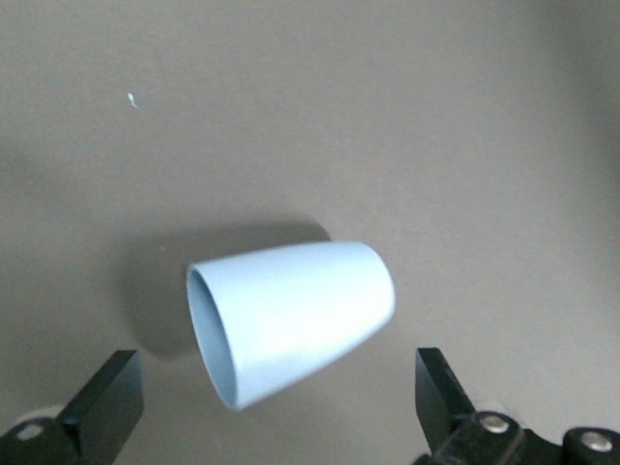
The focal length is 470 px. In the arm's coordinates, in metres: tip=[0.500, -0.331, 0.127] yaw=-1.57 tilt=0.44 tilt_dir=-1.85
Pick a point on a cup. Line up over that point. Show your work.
Cup: pixel (290, 318)
Going straight down, the gripper lands at: (232, 312)
Gap right in the image ≈ 0.029 m
Gap up in the image ≈ -0.010 m
Image right, in the arm's axes = (cos(yaw), sin(yaw)) = (cos(-1.57), sin(-1.57)) = (0.001, -1.000)
Image up, in the arm's axes = (-sin(yaw), cos(yaw)) = (1.000, 0.001)
Move = gap right * image right + gap up * image up = 0.029 * (0.001, -1.000) + (-0.010) * (1.000, 0.001) = (-0.010, -0.029) m
Goal = tip + move = (0.500, -0.331) + (-0.010, -0.029) = (0.490, -0.360) m
Distance to move = sqrt((-0.010)^2 + (-0.029)^2) = 0.031 m
Lined up before moving (within 0.02 m)? 0.031 >= 0.02, so no
